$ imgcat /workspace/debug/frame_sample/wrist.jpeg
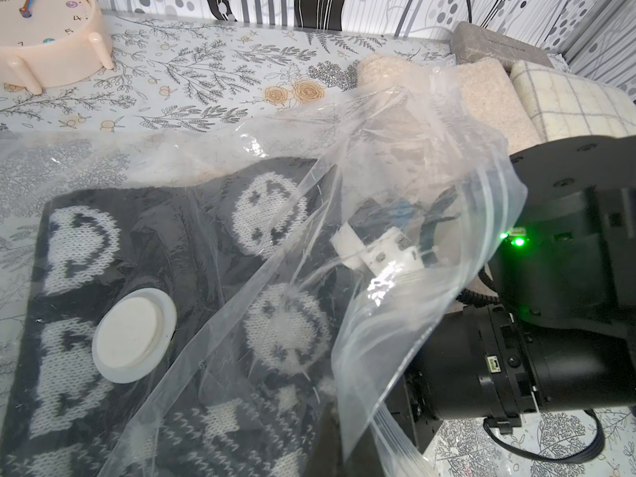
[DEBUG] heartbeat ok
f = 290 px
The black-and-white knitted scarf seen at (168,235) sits 244 millimeters from the camera.
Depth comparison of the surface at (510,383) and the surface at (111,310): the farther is the surface at (111,310).
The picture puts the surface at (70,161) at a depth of 289 millimeters.
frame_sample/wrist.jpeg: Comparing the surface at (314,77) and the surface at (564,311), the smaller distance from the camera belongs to the surface at (564,311).
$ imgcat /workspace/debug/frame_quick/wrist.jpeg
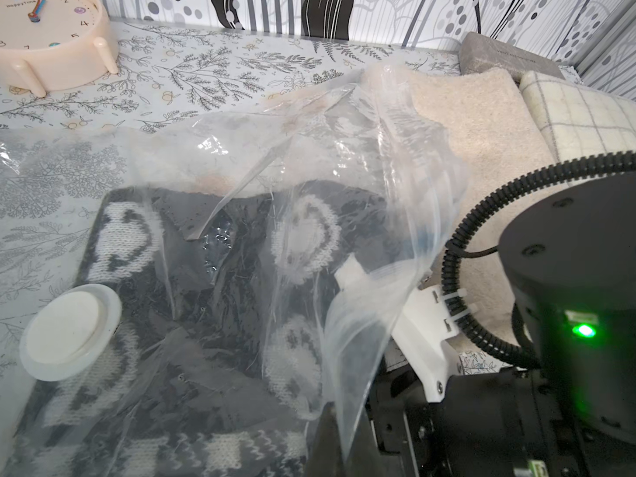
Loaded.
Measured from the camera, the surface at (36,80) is 303 millimeters away.
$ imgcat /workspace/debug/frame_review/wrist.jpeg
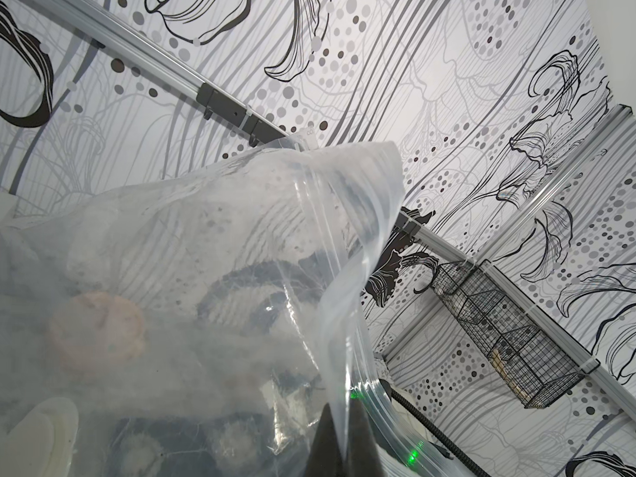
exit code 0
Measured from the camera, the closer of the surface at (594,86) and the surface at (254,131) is the surface at (254,131).
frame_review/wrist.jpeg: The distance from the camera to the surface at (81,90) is 421 millimeters.
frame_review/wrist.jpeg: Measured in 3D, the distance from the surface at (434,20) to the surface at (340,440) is 613 millimeters.
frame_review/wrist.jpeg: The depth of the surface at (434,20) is 499 millimeters.
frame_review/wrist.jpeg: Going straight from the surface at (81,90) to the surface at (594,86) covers 1041 millimeters.
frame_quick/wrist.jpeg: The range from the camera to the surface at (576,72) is 552 millimeters.
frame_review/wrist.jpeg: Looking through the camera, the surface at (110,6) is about 383 millimeters away.
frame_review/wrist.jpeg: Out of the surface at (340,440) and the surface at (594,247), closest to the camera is the surface at (340,440).
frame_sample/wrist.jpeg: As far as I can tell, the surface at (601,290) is 102 millimeters from the camera.
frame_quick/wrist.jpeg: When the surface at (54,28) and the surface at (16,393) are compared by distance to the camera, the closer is the surface at (16,393).
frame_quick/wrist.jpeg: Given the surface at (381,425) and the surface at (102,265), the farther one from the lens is the surface at (102,265).
